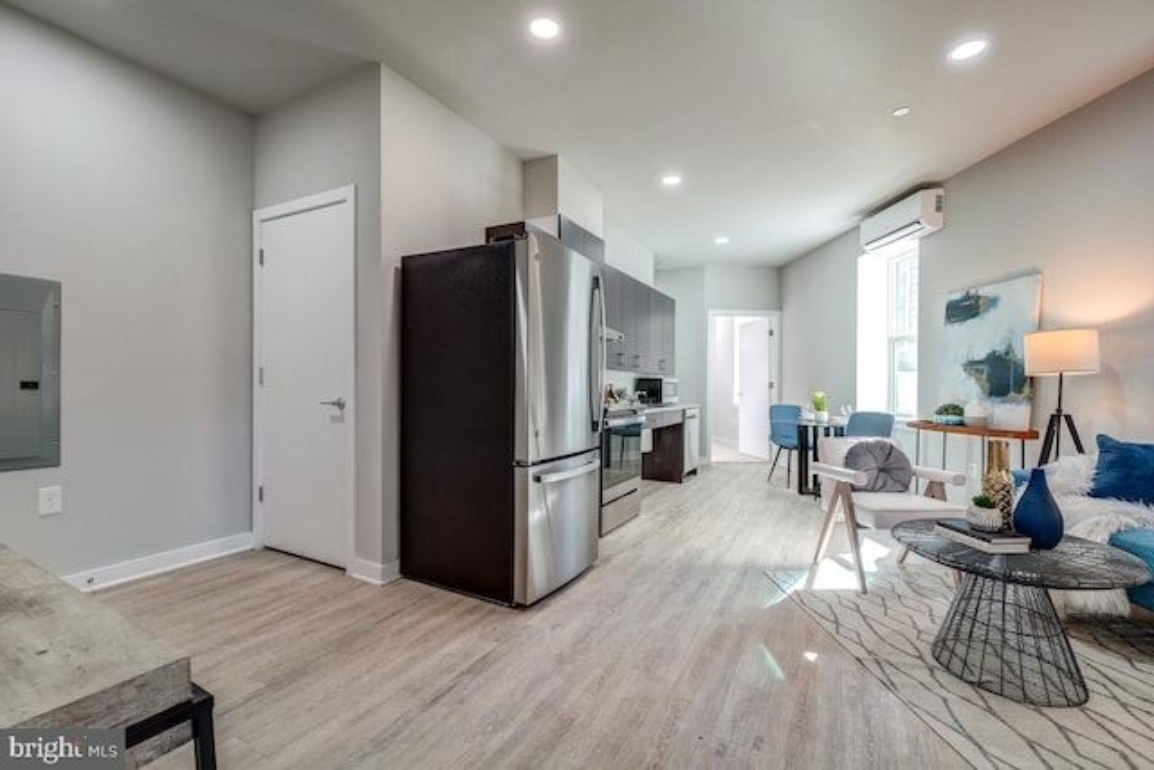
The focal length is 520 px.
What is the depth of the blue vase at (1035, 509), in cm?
198.9
